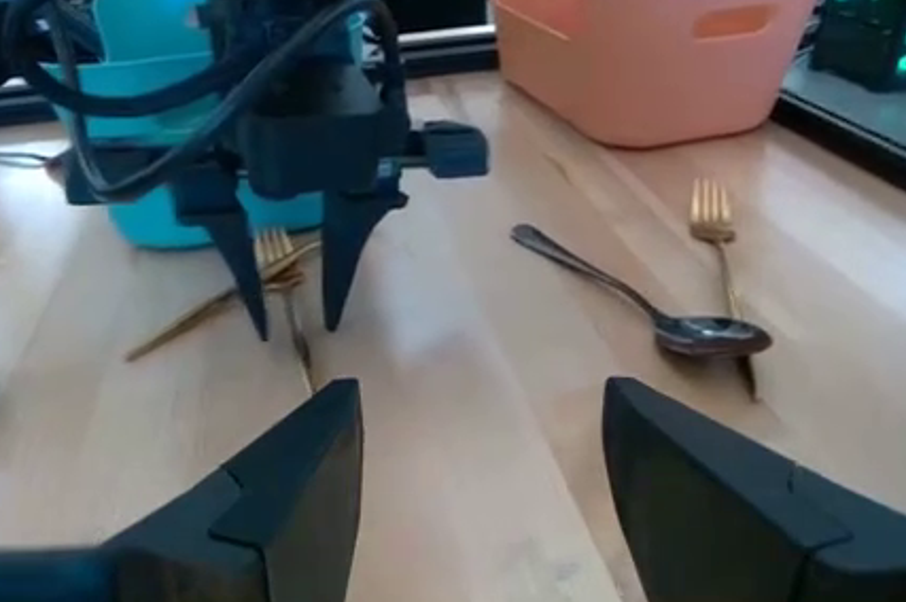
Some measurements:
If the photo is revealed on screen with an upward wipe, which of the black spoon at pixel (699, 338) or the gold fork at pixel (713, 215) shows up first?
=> The black spoon.
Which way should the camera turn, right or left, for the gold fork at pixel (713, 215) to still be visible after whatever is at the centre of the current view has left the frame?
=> Right.
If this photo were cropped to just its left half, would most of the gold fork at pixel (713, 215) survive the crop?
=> No.
